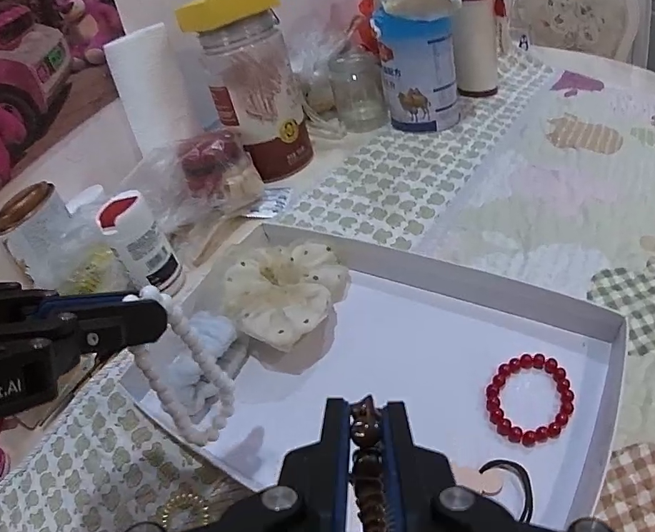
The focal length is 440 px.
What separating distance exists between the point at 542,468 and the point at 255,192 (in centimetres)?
40.1

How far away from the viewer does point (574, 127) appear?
51.4 cm

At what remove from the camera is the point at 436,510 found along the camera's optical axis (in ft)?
0.23

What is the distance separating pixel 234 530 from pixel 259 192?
45.3cm

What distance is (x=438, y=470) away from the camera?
3.35 inches

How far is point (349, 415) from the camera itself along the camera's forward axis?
0.11m

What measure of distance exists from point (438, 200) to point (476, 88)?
0.29 meters

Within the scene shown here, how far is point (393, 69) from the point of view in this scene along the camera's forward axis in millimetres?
523

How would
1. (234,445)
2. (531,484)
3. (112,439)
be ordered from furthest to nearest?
(112,439)
(234,445)
(531,484)

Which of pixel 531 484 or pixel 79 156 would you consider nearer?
pixel 531 484

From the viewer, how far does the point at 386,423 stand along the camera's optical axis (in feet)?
0.35

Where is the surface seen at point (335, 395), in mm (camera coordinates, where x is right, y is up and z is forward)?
(5, -92, 300)

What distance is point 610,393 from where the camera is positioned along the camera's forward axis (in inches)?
9.17

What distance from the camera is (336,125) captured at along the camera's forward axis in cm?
63.0

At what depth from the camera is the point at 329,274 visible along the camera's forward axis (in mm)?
355

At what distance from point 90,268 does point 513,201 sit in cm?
44.7

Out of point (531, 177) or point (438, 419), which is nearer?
point (438, 419)

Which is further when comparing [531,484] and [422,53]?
[422,53]

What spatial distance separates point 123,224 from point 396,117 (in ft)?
1.27

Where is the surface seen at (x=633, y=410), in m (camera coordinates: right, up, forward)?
(0.208, -0.096, 0.233)

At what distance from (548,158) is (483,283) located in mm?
256

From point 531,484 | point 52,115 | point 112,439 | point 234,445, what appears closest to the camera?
point 531,484

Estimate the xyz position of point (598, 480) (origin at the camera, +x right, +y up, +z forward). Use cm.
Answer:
(14.8, -11.6, 18.5)
